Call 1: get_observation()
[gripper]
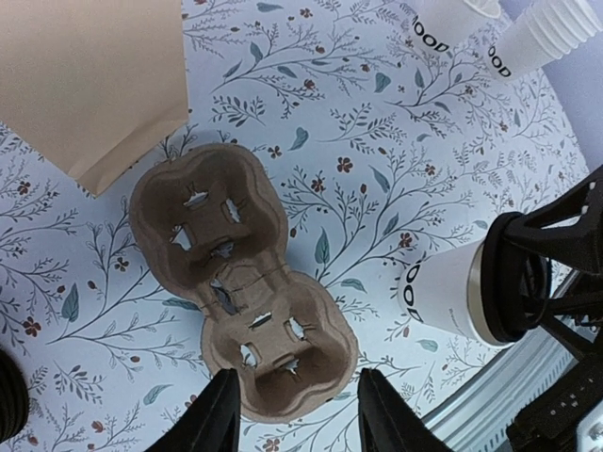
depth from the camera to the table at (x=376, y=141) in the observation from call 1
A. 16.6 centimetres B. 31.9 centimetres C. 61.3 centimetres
B.
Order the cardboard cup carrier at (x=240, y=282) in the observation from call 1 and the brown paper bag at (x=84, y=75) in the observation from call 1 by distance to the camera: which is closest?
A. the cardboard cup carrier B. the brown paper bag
B.
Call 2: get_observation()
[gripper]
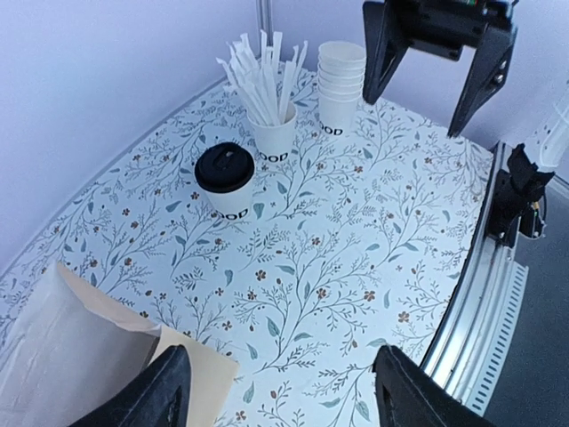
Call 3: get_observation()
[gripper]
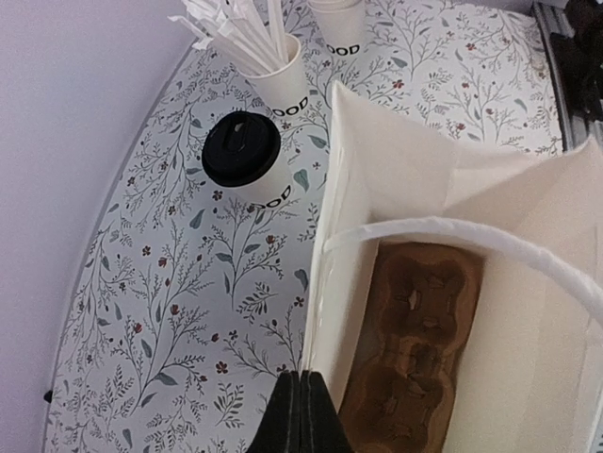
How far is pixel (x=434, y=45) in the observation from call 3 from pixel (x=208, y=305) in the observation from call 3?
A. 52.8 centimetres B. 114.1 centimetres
A.
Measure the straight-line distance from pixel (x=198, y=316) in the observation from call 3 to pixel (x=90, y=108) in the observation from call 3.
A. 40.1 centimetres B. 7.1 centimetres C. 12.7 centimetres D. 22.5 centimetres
A.
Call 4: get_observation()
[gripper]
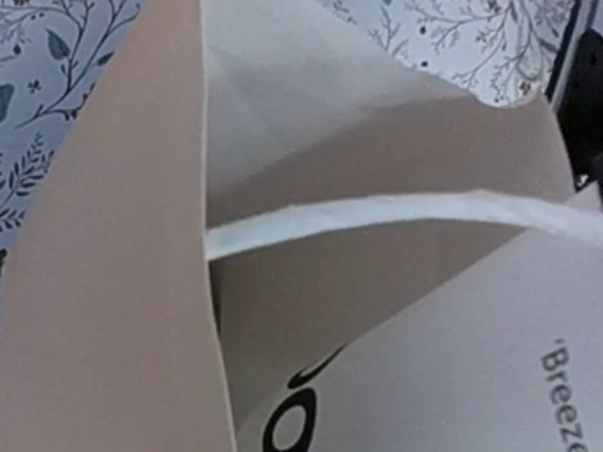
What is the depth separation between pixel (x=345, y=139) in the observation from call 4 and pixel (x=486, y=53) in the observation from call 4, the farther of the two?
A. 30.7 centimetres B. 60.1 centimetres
A.
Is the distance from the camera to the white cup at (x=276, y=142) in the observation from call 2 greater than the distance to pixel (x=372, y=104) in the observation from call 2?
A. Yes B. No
A.
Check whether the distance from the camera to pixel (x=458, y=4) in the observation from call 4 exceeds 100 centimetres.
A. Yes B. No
B.
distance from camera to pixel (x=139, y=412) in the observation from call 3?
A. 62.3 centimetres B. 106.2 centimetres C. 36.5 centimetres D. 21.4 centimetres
C.
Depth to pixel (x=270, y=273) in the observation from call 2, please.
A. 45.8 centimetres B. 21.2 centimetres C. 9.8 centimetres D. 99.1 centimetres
A.
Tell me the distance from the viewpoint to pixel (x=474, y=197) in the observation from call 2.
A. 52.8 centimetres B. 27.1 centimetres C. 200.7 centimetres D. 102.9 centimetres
A.
